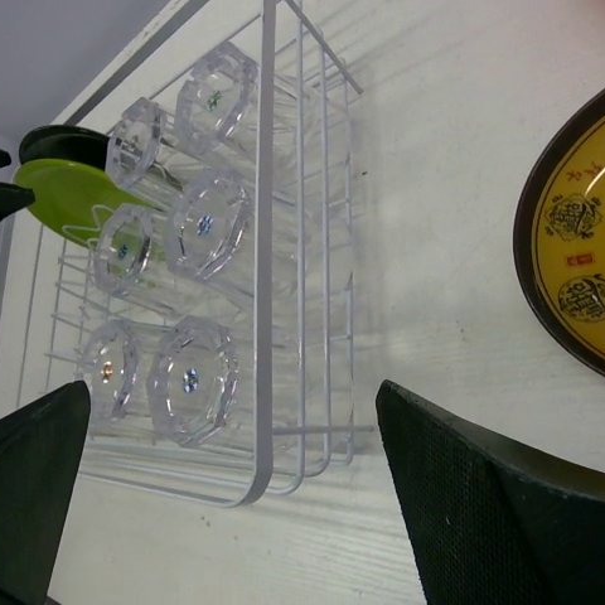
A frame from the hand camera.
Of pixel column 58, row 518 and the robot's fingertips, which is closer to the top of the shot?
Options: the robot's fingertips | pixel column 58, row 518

the robot's fingertips

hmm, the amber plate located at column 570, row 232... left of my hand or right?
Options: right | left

right

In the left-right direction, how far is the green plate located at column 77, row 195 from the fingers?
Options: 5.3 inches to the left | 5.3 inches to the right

5.3 inches to the left

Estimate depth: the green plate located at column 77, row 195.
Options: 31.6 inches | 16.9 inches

16.9 inches

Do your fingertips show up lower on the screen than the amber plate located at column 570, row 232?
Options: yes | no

yes

